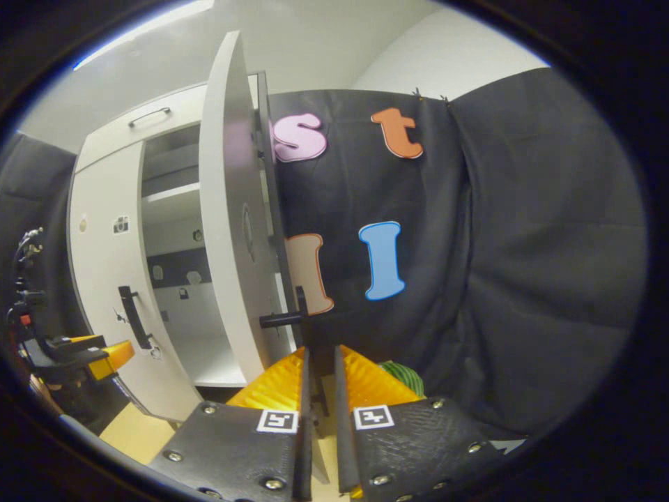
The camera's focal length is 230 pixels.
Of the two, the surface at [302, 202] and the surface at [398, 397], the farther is the surface at [302, 202].
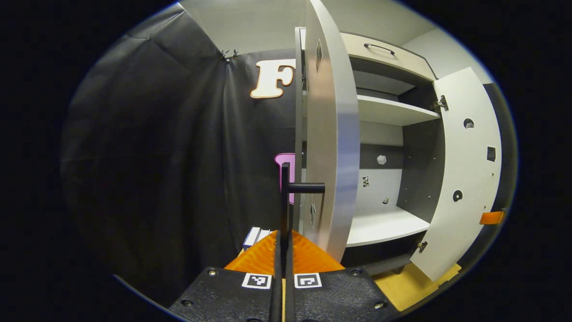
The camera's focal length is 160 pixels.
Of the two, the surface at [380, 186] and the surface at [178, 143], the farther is the surface at [380, 186].
